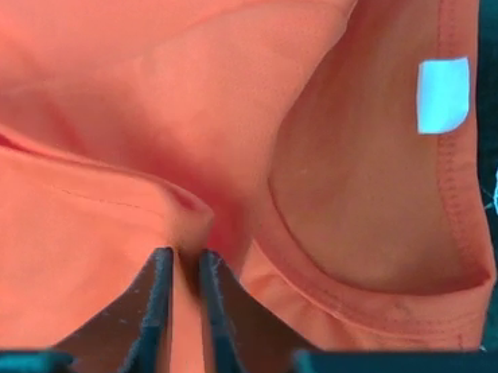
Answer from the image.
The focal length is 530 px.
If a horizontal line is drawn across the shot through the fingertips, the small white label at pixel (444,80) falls above it.
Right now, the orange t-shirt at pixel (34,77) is 5.4 inches from the gripper tips.
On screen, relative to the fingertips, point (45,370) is lower.
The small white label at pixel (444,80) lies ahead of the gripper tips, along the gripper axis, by 2.6 inches.
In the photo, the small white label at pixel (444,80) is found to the right of the gripper.
